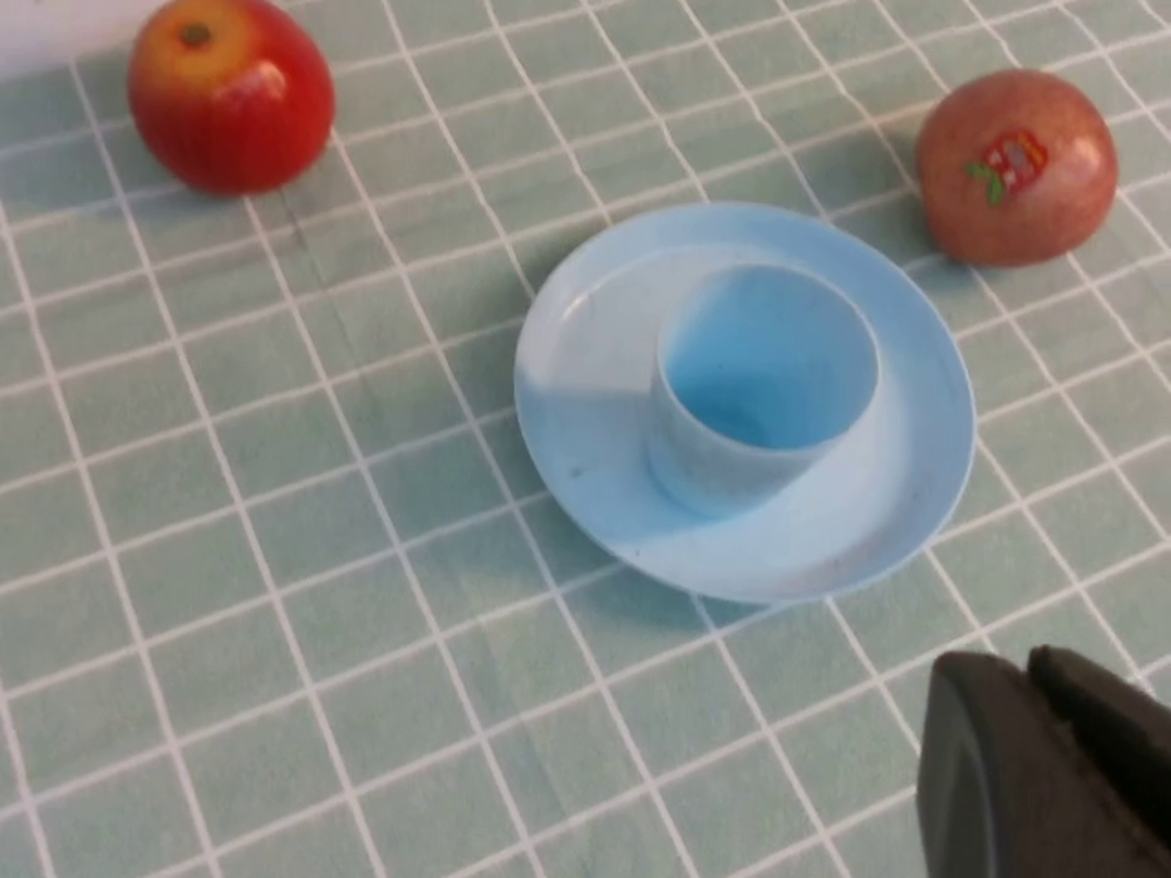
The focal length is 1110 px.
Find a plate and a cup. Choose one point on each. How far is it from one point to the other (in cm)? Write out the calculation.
Plate: at (586, 392), depth ≈ 45.7 cm
Cup: at (760, 405), depth ≈ 44.7 cm
Difference across the image ≈ 7.0 cm
Depth difference = 45.7 − 44.7 = 1.0 cm
Total distance = √(difference across the image² + depth difference²) = √(7.0² + 1.0²) = 7.1 cm
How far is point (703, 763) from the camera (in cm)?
40.7
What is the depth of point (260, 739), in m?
0.398
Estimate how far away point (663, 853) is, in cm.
39.3
